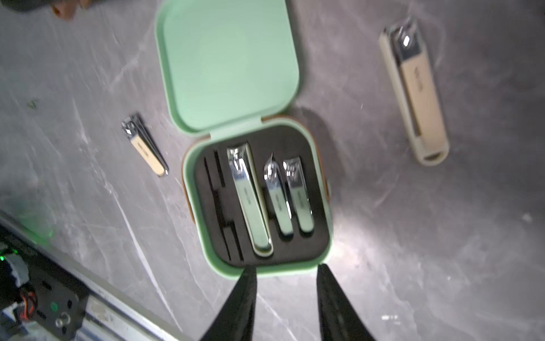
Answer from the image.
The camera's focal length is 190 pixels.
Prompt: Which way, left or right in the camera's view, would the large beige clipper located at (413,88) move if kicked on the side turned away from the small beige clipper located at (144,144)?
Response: Left.

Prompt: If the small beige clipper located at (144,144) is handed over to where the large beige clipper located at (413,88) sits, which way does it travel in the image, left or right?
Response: Right.

